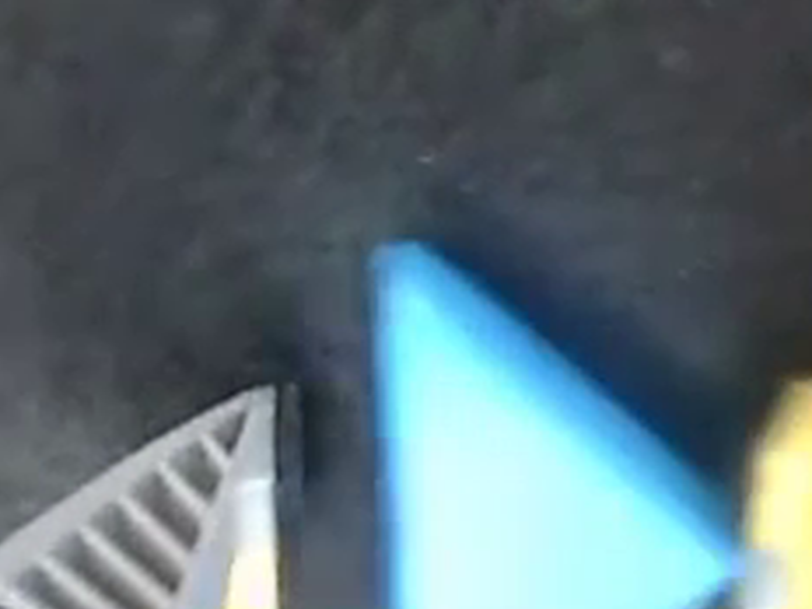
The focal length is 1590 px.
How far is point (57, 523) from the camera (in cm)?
10.5
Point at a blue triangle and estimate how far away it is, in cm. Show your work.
Location: (523, 547)
Opposite edges: (378, 534), (731, 522)
Span in pixels = √((731 - 378)² + (534 - 522)²) = 353 px
Physical span ≈ 2.5 cm
Distance from the camera = focal length · physical span / span in pixels = 1590 · 2.5 / 353 = 11.3 cm
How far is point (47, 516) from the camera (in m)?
0.106
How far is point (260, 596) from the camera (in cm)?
11.2
